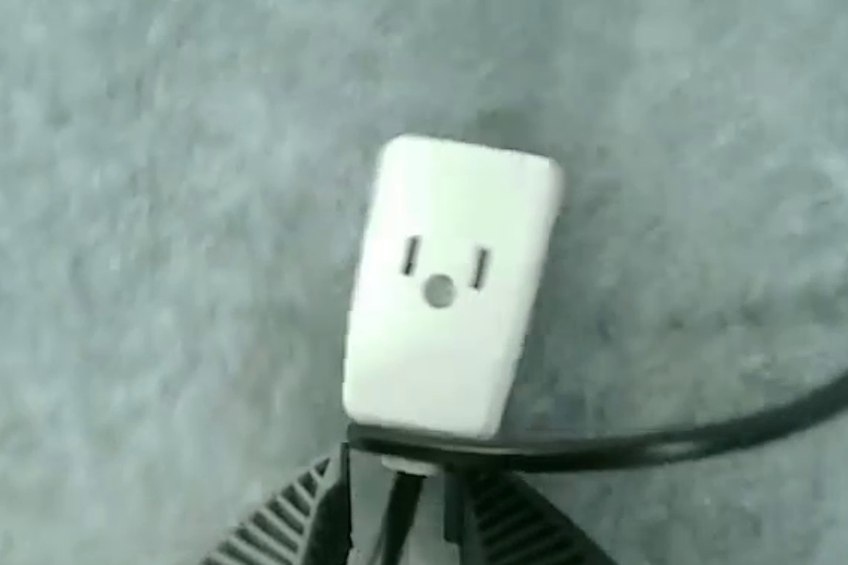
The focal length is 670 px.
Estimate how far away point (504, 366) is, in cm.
10.2
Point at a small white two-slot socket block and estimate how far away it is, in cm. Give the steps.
Position in the image: (461, 223)
Endpoints: (420, 430), (476, 145)
Apparent span = sqrt((476 - 420)^2 + (430 - 145)^2) = 290 px
Real span: about 4.4 cm
Depth = focal length * real span / apparent span = 670 * 4.4 / 290 = 10.2 cm
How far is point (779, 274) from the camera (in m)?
0.123
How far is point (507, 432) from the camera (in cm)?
12.9
